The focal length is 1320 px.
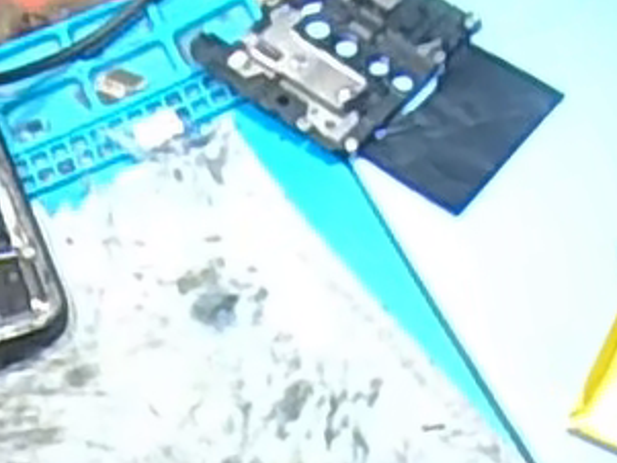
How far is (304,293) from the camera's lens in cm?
35.0

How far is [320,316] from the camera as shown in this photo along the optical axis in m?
0.345

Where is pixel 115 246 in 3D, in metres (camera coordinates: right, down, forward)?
(-0.053, 0.004, 0.366)

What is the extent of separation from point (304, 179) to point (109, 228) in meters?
0.056

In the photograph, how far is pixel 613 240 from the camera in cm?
35.0

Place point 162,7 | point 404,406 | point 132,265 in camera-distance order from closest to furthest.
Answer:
point 404,406, point 132,265, point 162,7

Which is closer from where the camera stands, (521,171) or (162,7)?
(521,171)

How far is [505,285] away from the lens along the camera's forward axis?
0.345 metres

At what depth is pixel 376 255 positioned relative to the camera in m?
0.353

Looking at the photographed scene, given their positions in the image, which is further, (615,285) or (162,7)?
(162,7)

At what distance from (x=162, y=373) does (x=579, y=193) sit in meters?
0.123

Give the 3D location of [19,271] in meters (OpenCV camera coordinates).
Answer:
(-0.077, 0.011, 0.354)

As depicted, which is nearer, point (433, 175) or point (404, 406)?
point (404, 406)

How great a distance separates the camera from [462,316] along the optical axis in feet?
1.116

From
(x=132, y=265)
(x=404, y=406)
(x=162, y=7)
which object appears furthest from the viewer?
(x=162, y=7)

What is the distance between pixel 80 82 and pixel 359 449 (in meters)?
0.144

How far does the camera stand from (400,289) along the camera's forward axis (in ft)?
1.135

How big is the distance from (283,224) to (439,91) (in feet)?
0.199

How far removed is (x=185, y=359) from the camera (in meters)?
0.345

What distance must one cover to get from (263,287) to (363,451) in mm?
56

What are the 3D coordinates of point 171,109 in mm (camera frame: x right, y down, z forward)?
(-39, -35, 385)

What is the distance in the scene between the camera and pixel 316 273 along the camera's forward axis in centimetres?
35.2

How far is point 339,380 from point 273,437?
22 mm
